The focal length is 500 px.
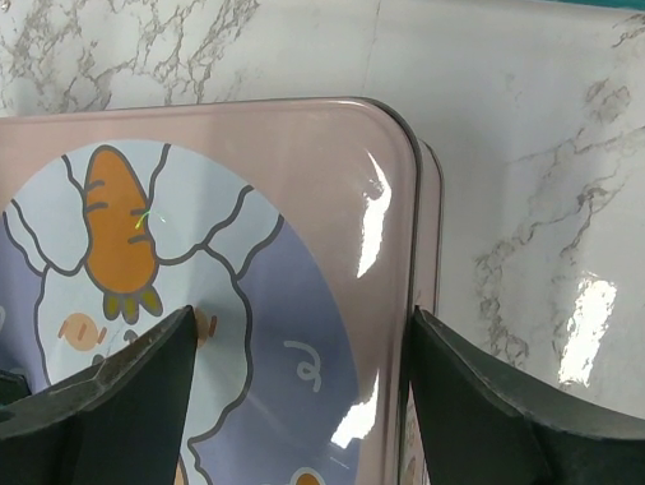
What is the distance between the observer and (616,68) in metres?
0.16

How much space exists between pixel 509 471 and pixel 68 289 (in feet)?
0.49

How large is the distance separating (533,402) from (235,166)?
96 mm

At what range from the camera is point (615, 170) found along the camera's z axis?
16.1 cm

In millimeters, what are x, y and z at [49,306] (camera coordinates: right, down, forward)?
(-97, 23, 173)

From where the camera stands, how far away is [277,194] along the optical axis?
0.14 meters

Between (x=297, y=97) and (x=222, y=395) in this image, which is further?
(x=297, y=97)

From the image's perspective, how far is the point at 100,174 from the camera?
0.524ft

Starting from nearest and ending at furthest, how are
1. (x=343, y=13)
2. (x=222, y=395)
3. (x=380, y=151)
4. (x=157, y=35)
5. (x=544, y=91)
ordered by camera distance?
(x=380, y=151), (x=222, y=395), (x=544, y=91), (x=343, y=13), (x=157, y=35)

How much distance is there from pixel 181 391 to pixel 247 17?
0.500 feet

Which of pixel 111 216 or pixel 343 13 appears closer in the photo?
pixel 111 216

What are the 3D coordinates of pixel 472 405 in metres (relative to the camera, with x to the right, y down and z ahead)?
(0.028, 0.030, 0.092)

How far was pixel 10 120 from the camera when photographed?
0.17m

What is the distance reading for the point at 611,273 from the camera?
16.2 centimetres

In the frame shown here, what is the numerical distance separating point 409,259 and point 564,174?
7.6 centimetres

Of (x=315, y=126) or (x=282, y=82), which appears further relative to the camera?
(x=282, y=82)

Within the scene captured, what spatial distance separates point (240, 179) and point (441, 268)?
82mm

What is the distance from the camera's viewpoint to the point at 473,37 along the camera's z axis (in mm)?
174

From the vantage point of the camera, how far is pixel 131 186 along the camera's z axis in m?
0.15

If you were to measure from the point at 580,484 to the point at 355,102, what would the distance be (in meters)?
0.10

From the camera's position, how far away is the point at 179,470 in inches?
5.96

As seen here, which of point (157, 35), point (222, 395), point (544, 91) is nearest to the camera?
point (222, 395)

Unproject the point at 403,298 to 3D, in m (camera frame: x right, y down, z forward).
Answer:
(0.020, 0.014, 0.124)
